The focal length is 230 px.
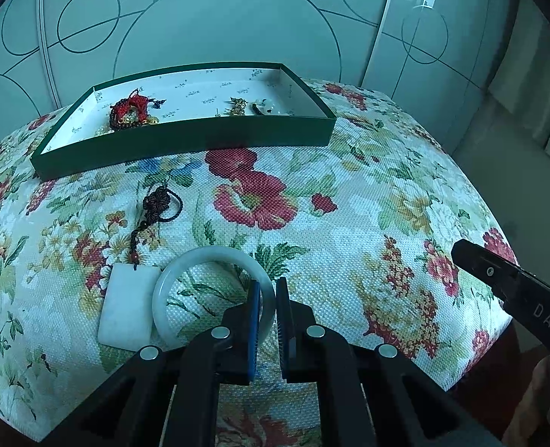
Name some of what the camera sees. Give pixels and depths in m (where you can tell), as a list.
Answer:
- green tray [190,135]: 0.189 m
- white rectangular pendant [127,307]: 0.110 m
- dark knotted cord [158,205]
- pale jade bangle [205,258]

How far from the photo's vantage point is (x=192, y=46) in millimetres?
330

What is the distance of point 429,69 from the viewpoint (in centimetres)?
46.8

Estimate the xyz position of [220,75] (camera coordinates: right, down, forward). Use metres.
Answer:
(-0.089, -0.245, 0.320)

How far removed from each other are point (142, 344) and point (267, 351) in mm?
71

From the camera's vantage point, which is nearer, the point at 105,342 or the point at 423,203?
the point at 105,342

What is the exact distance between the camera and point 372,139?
0.911ft

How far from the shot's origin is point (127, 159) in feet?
0.612

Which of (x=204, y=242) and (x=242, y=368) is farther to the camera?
(x=204, y=242)

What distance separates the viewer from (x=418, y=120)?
0.633 m

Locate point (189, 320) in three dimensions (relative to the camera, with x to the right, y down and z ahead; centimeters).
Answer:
(-4.9, 5.5, 11.8)

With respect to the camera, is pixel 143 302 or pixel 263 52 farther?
pixel 263 52

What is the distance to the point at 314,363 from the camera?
6.8 centimetres

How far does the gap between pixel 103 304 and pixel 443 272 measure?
26.2 cm

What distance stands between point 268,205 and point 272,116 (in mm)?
85

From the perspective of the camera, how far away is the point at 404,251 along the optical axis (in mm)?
170

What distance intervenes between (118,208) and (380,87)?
2.115ft

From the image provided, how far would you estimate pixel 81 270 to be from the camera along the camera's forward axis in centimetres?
12.0
